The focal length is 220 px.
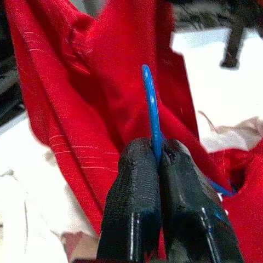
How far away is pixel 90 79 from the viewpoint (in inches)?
6.51

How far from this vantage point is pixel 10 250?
238 millimetres

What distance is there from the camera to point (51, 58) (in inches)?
6.87

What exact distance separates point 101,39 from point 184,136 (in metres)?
0.086

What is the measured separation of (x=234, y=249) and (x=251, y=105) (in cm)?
32.0

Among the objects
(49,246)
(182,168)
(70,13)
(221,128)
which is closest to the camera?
(182,168)

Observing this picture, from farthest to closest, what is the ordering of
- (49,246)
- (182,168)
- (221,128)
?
(221,128), (49,246), (182,168)

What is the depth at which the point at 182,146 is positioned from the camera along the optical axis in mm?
84

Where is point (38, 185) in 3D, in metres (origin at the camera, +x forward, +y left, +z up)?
(0.306, 0.127, -0.074)

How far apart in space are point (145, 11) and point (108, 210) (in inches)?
4.66

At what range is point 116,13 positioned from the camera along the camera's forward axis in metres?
0.141

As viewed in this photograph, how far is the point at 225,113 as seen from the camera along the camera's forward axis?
336mm

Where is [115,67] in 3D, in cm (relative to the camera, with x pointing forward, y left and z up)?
(15.2, 1.1, 4.3)

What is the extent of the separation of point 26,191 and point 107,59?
23.6 centimetres

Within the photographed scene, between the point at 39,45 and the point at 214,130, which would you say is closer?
the point at 39,45

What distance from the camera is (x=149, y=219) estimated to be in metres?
0.058

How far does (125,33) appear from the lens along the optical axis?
144mm

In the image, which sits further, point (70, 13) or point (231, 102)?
point (231, 102)

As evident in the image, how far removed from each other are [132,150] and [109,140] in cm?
9.1

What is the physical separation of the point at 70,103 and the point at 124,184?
121 millimetres

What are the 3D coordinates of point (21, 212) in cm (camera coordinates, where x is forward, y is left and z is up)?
(27.3, 13.3, -9.8)

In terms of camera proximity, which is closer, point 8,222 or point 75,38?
point 75,38

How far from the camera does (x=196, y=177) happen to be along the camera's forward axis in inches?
2.64
